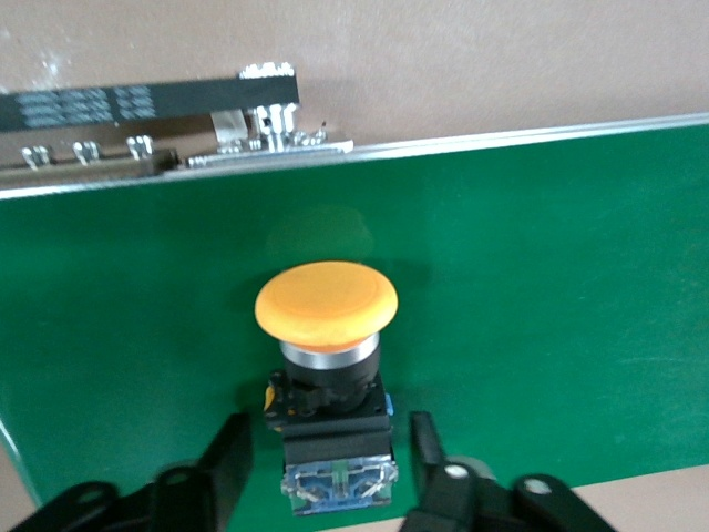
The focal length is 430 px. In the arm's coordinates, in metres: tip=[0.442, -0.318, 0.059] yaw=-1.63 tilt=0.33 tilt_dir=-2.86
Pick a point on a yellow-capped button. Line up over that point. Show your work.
Yellow-capped button: at (330, 355)
Where the gripper would land: (331, 433)
Gap right in the image ≈ 0.001 m
Gap up in the image ≈ 0.054 m
Image right, in the arm's axes = (cos(yaw), sin(yaw)) = (cos(-1.63), sin(-1.63)) = (-0.059, -0.998)
Image up, in the arm's axes = (-sin(yaw), cos(yaw)) = (0.998, -0.059)
Move = gap right × image right + gap up × image up = 0.001 × (-0.059, -0.998) + 0.054 × (0.998, -0.059) = (0.054, -0.004) m
Goal = tip + move = (0.442, -0.318) + (0.054, -0.004) = (0.496, -0.322) m
Length of the move = √(0.054² + (-0.004)²) = 0.054 m
Lined up to begin with (within 0.02 m)? 0.054 ≥ 0.02, so no
